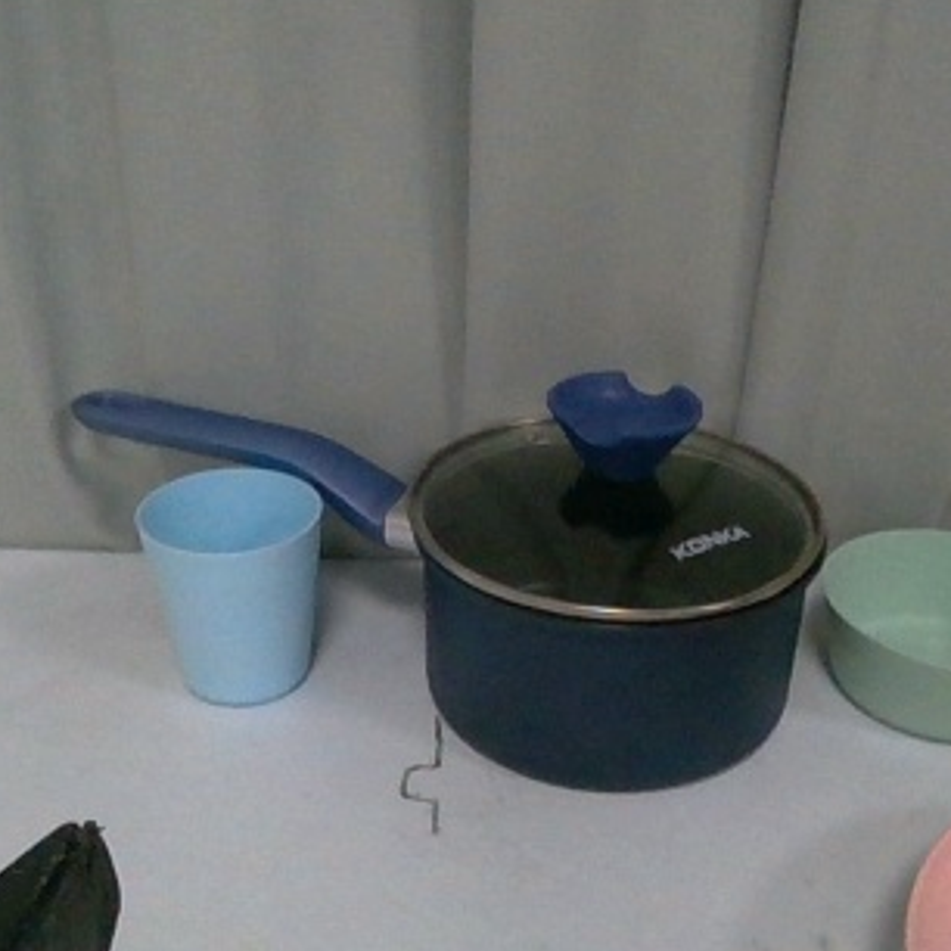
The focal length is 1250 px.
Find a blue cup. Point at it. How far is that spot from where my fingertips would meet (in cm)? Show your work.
Where the fingertips would meet: at (589, 836), depth: about 10.2 cm
Blue cup: at (222, 526), depth: about 55.9 cm
Ahead = object depth - fingertip depth = 55.9 - 10.2 = 45.7 cm
Right of the fingertips: about -12.5 cm
Down from the fingertips: about -4.3 cm
Distance = sqrt(ahead^2 + right^2 + down^2) = sqrt(45.7^2 + (-12.5)^2 + (-4.3)^2) = 47.6 cm
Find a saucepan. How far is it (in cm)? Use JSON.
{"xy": [663, 647], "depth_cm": 45.5}
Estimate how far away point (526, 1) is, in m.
0.471
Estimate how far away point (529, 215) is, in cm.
52.1
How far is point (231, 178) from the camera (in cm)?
52.0
